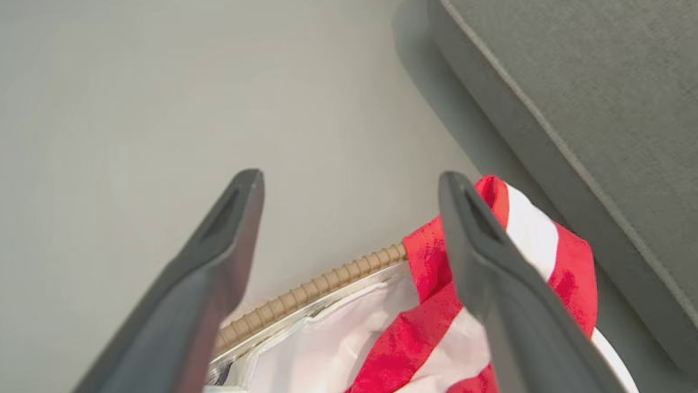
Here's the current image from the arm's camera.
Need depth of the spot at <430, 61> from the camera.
531 mm.
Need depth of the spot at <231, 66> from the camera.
449 mm.
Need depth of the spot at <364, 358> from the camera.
325 mm.
